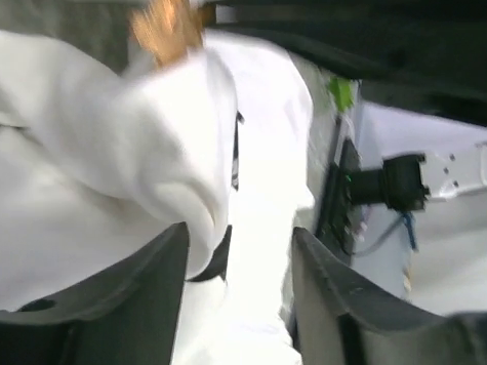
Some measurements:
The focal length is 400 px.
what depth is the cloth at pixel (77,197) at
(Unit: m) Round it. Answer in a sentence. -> It's about 0.22 metres away.
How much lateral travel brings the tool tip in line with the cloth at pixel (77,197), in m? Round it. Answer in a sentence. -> It's 0.09 metres to the left.
